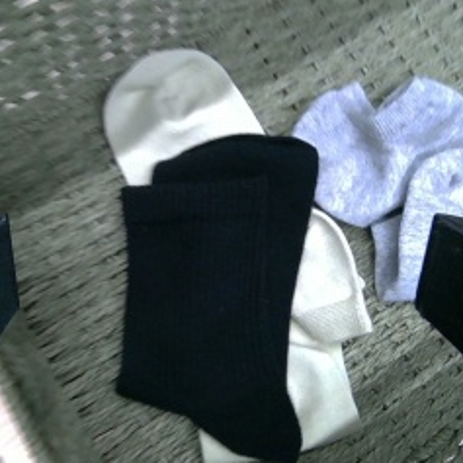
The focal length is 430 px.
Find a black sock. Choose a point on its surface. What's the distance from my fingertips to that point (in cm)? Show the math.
Where the fingertips would meet: at (227, 236), depth ≈ 11.2 cm
Black sock: at (215, 223), depth ≈ 20.5 cm
Forward = object depth - fingertip depth = 20.5 - 11.2 = 9.3 cm
Right of the fingertips ≈ 0.3 cm
Down from the fingertips ≈ -0.4 cm
Straight-line distance = √(forward² + right² + down²) = √(9.3² + 0.3² + (-0.4)²) = 9.3 cm
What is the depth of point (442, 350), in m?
0.227
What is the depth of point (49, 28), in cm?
17.3
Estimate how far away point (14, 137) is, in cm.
22.4
